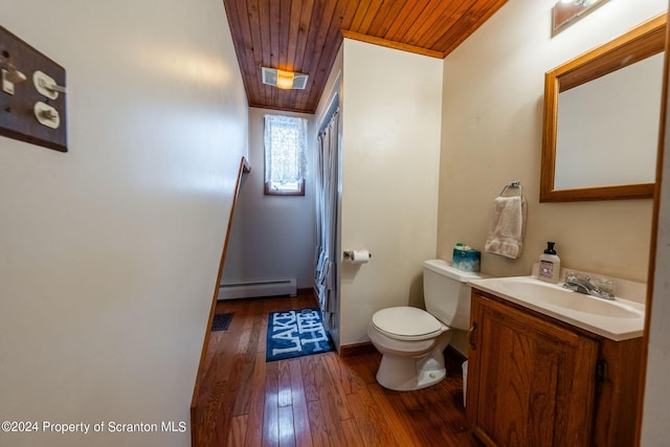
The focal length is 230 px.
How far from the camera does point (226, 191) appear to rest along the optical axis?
156 cm

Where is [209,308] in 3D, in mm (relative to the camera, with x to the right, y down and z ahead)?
(-655, 444, 1213)

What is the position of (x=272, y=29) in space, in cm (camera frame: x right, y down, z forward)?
(-44, -138, 165)

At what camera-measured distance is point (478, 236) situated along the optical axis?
1541 millimetres

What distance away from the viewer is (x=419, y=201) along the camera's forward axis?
187 centimetres

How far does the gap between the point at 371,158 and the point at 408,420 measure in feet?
5.40

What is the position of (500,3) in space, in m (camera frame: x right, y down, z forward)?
(0.98, -1.30, 1.37)

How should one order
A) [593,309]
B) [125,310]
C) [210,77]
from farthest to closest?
[210,77]
[593,309]
[125,310]

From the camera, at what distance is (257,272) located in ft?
9.56

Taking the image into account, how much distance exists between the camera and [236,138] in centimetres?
188

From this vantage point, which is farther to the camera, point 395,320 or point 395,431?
point 395,320

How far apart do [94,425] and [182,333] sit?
0.40 m

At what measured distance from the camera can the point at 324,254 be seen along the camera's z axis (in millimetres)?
2281

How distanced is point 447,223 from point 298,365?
154cm

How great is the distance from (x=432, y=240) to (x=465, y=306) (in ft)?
2.05

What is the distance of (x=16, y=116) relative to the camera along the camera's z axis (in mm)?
301

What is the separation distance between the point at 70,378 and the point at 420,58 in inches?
93.4

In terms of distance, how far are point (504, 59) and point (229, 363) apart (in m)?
2.70

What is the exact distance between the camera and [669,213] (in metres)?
0.39

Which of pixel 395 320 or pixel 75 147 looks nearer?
pixel 75 147

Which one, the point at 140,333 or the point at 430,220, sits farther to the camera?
the point at 430,220

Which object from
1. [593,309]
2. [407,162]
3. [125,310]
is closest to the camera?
[125,310]

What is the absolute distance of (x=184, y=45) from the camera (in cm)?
82
